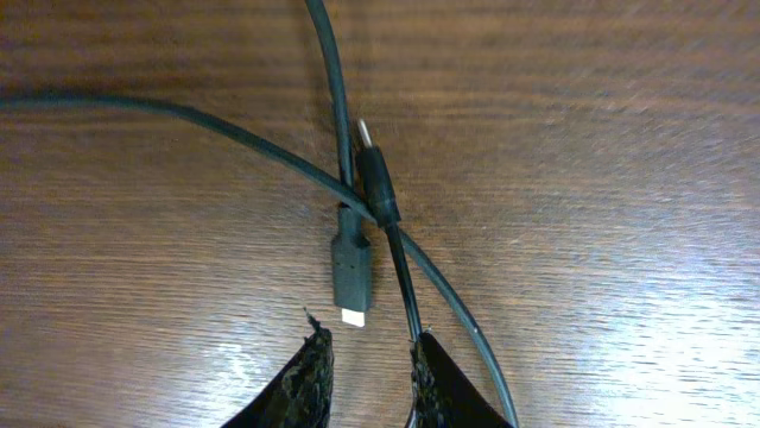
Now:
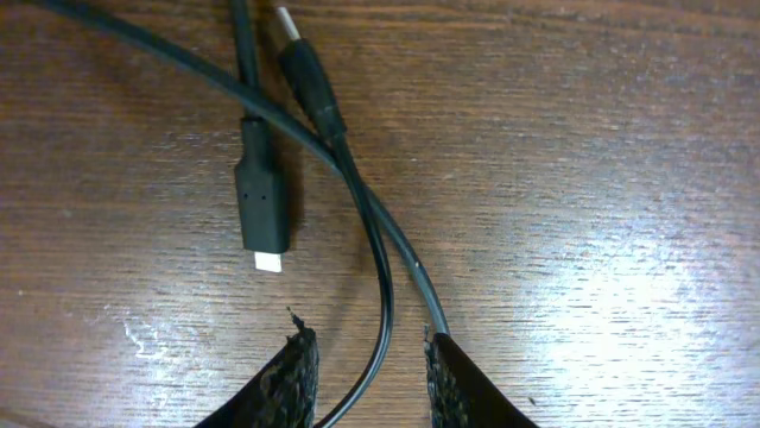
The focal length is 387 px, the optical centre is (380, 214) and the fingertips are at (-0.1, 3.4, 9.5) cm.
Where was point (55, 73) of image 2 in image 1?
[208, 163]
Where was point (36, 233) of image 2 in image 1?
[179, 282]
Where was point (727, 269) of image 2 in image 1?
out of view
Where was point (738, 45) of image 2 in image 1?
out of view
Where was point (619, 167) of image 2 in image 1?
[673, 233]
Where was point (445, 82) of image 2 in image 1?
[511, 165]
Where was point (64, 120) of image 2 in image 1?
[210, 197]
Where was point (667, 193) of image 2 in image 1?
[724, 257]
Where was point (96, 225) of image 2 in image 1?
[224, 276]
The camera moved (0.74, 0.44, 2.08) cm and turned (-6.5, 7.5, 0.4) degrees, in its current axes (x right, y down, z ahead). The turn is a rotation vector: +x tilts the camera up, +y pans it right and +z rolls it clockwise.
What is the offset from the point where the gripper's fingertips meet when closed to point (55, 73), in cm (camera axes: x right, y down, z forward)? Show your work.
Match in image 1: (208, 163)
Lens distortion: small
Corrected for the turn = (208, 163) rotated by (6.5, -7.5, -0.4) degrees = (138, 113)
Shift in x = 138 - 55 = 83 px
Pixels from centre = 138 - 380 = -242 px
Depth = (focal length · move right - pixels from centre · move ahead) / shift = (387 · 0.74 - (-242) · 2.08) / 83 = (286.38 - (-503.36)) / 83 = 789.74 / 83 = 9.5 cm
Right of the camera = (x - centre x) · depth / focal length = (55 - 380) · 9.5 / 387 = -8.0 cm
Down from the camera = (y - centre y) · depth / focal length = (73 - 214) · 9.5 / 387 = -3.5 cm
Offset = (right, down, depth) - fingertips = (-8.0, -3.5, 9.5) - (-0.1, 3.4, 9.5) = (-7.9, -6.9, 0.0) cm
Would closing now pinch that exact spot? no
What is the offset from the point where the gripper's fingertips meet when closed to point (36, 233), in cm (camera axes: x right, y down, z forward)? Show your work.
Match in image 1: (179, 282)
Lens distortion: small
Corrected for the turn = (179, 282) rotated by (6.5, -7.5, -0.4) degrees = (113, 243)
Shift in x = 113 - 36 = 77 px
Pixels from centre = 113 - 380 = -267 px
Depth = (focal length · move right - pixels from centre · move ahead) / shift = (387 · 0.74 - (-267) · 2.08) / 77 = (286.38 - (-555.36)) / 77 = 841.74 / 77 = 10.9 cm
Right of the camera = (x - centre x) · depth / focal length = (36 - 380) · 10.9 / 387 = -9.7 cm
Down from the camera = (y - centre y) · depth / focal length = (233 - 214) · 10.9 / 387 = 0.5 cm
Offset = (right, down, depth) - fingertips = (-9.7, 0.5, 10.9) - (-0.1, 3.4, 9.5) = (-9.6, -2.9, 1.4) cm
Would closing now pinch that exact spot? no
